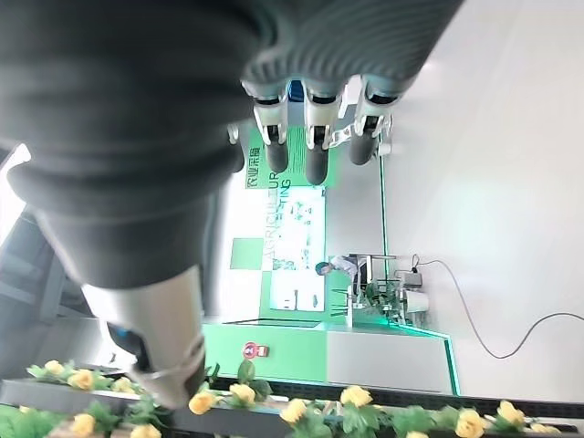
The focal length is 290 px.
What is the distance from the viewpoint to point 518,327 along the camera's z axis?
1.463m

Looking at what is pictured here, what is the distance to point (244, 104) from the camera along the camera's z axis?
2.50 inches

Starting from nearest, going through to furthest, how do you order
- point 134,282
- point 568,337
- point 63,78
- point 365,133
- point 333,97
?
point 63,78 → point 134,282 → point 333,97 → point 365,133 → point 568,337

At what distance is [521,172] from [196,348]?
2.000 meters

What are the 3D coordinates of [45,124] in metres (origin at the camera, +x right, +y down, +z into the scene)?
(-0.038, -0.018, 0.047)

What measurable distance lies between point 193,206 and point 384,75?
0.067 m

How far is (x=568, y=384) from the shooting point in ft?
3.759

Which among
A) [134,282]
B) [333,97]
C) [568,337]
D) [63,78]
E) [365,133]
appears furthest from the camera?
[568,337]

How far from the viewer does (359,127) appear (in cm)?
16.2

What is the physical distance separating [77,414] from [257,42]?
1.148 feet

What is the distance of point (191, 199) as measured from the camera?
0.201 feet

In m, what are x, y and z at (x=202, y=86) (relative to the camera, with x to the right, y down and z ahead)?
(-0.014, -0.026, 0.052)

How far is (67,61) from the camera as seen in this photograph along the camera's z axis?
4.2 centimetres

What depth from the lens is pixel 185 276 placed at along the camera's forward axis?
7.1cm

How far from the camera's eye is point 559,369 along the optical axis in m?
1.198

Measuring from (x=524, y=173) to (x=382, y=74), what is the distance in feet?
6.359

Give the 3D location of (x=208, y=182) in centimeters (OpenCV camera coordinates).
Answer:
(-1.5, -1.1, 6.2)

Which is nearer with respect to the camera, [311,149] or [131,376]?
[131,376]

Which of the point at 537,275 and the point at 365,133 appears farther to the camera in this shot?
the point at 537,275

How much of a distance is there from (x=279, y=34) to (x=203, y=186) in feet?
0.123

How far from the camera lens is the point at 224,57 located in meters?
0.052

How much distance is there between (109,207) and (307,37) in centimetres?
5.7
